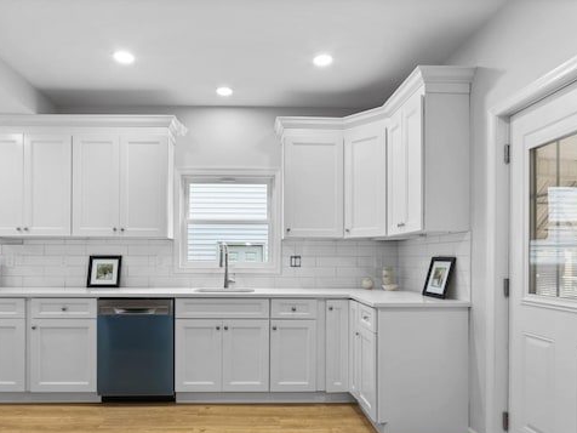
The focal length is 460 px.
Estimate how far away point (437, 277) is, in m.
3.334
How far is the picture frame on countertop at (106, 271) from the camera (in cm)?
427.0
